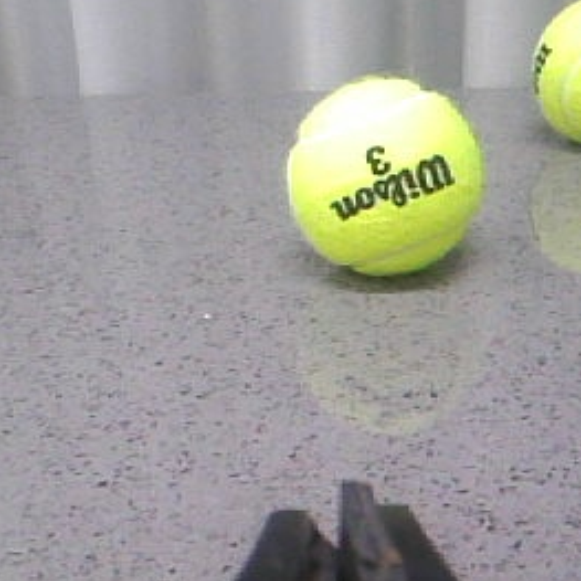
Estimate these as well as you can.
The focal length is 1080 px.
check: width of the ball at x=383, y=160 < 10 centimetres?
yes
